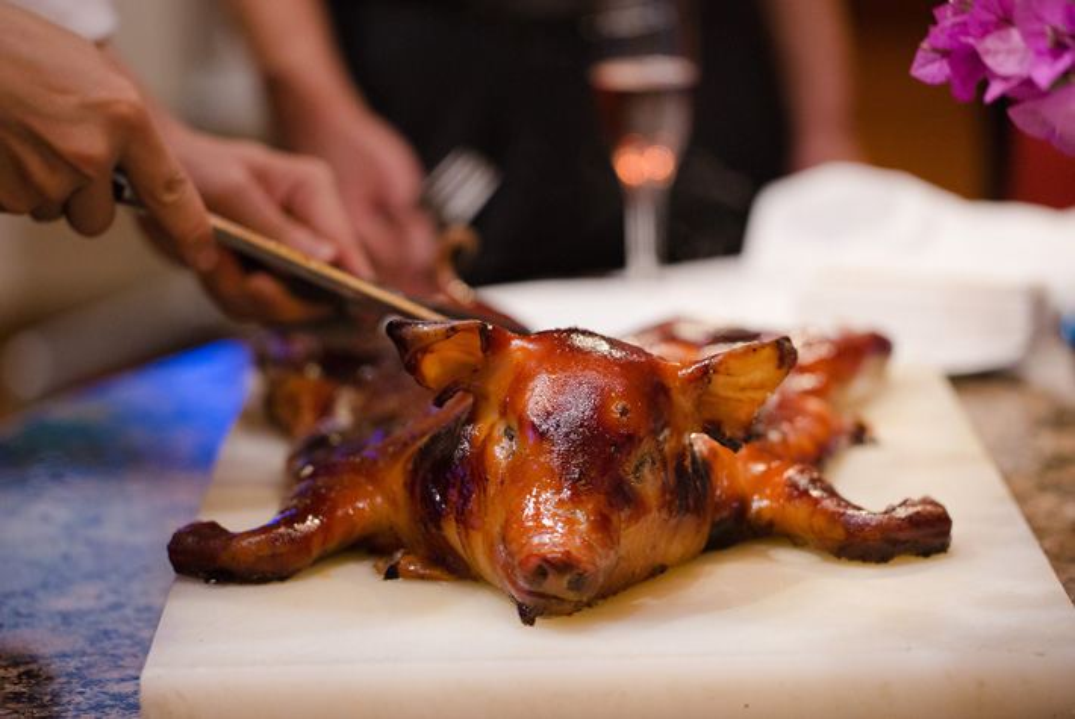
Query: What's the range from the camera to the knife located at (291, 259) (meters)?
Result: 1.155 meters or so.
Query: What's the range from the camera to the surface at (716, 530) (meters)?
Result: 1.072 meters or so.
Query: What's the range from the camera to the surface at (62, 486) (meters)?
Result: 1.307 meters or so.
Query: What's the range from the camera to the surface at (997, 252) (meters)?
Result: 1.603 meters or so.
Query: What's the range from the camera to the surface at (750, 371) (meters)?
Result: 1.012 meters or so.
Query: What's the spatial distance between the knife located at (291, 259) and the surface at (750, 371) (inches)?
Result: They're about 11.4 inches apart.
